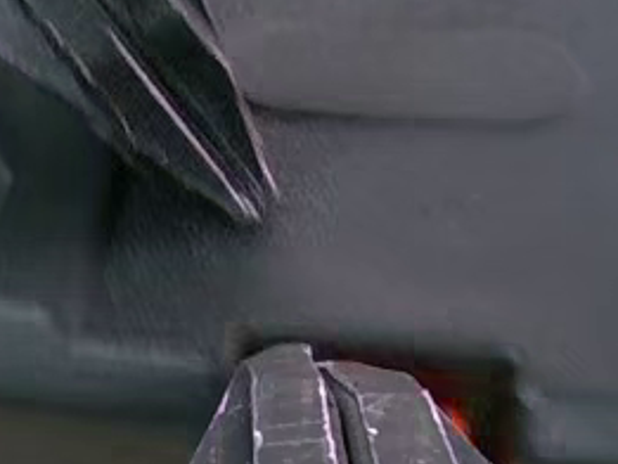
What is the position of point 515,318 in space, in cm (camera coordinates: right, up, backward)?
(2.9, -1.2, -13.4)

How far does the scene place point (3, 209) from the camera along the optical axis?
0.456ft

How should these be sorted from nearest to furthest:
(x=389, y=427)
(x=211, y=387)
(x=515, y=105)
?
(x=389, y=427)
(x=211, y=387)
(x=515, y=105)

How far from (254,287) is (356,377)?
0.036 meters

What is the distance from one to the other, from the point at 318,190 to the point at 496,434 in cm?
4.6

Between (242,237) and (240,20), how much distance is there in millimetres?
52

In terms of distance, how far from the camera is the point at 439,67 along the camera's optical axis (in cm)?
17.3

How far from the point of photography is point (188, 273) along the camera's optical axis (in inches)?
5.24

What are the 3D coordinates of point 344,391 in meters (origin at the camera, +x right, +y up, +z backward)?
(0.004, -0.016, -0.093)

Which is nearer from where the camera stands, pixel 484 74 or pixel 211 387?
pixel 211 387

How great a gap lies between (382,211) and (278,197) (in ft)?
0.053

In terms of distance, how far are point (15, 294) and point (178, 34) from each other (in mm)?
48

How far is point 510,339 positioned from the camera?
131 millimetres

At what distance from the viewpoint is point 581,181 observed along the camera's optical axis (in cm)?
15.4

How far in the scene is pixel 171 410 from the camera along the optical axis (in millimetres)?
124

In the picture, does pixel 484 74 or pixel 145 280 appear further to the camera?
pixel 484 74

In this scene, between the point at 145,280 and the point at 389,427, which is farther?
the point at 145,280

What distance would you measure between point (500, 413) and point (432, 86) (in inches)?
2.54

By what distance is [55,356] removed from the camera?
4.99 inches

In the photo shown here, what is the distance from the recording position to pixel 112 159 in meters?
0.143

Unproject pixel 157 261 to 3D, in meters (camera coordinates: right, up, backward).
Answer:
(-0.022, -0.004, -0.134)

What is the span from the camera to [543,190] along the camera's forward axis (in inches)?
6.01

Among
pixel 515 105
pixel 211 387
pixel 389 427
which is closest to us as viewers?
pixel 389 427
